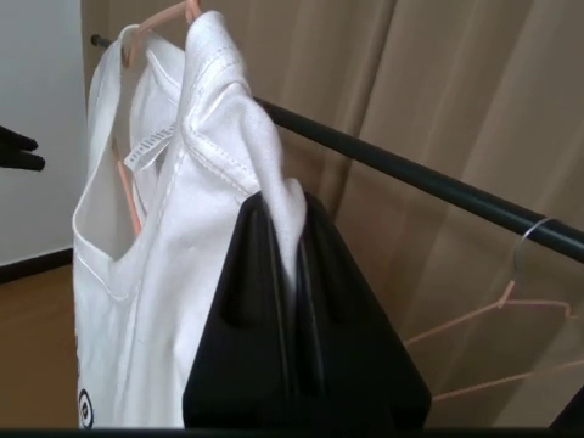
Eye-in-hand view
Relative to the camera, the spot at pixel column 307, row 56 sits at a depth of 79.1 centimeters.
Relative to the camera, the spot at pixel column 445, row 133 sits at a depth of 66.1 centimeters.
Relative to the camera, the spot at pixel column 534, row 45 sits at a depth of 54.8 centimeters.
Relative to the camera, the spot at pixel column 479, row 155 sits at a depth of 61.8 centimeters.
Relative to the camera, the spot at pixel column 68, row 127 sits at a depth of 150.3 centimeters.
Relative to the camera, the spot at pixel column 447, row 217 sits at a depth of 67.6 centimeters.
